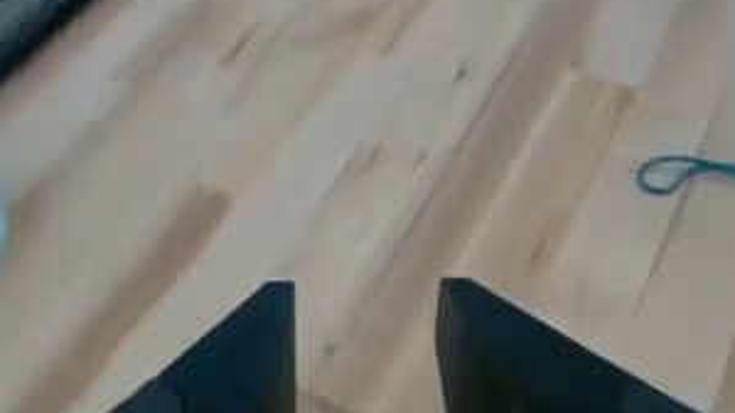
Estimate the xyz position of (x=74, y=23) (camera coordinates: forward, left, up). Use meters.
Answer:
(0.601, 0.230, 0.143)

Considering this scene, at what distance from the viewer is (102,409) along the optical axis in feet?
1.294

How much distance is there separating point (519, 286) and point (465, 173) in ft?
0.265

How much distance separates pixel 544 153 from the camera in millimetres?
471

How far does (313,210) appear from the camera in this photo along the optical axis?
1.513ft

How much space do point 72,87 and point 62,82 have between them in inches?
0.45

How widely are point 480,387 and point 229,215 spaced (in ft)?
1.275

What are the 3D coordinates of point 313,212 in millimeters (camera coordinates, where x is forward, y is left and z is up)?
(460, 32, -3)

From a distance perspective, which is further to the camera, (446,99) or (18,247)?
(446,99)

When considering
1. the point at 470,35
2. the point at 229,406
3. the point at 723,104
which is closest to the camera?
the point at 229,406

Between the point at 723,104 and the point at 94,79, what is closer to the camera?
the point at 723,104

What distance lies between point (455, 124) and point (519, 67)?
0.208ft

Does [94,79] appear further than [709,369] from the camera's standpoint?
Yes

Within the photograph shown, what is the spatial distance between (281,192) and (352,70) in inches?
4.37

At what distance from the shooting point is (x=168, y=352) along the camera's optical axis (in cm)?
41.1

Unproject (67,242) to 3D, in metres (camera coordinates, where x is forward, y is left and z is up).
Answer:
(0.465, 0.180, -0.021)

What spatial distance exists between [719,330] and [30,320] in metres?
0.355

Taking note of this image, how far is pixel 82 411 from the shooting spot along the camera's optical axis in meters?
0.395

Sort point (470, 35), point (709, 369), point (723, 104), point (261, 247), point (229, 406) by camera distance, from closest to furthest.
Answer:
1. point (229, 406)
2. point (709, 369)
3. point (261, 247)
4. point (723, 104)
5. point (470, 35)

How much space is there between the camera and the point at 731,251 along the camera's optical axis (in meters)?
0.419

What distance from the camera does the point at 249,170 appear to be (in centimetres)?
48.6

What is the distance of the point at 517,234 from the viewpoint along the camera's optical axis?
0.438 meters

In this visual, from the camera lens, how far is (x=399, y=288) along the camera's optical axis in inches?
16.67
